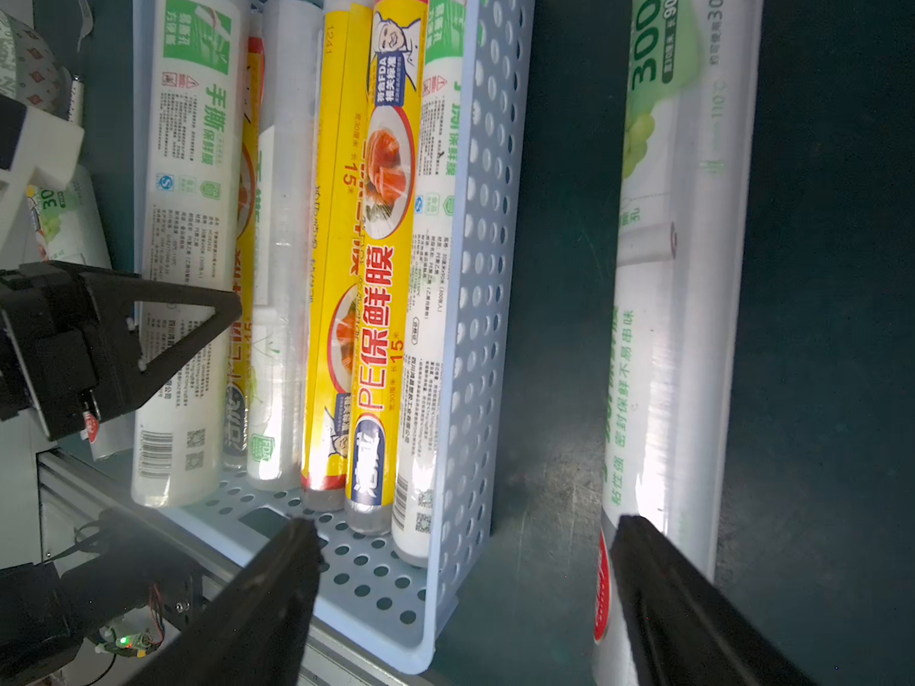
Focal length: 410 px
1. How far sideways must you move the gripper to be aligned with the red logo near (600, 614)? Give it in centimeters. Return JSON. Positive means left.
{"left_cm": -6}
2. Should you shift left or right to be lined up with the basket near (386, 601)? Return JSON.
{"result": "left"}
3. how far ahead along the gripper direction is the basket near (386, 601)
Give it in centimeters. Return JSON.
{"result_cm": 7}
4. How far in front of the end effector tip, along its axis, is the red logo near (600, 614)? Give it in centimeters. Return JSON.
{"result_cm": 5}
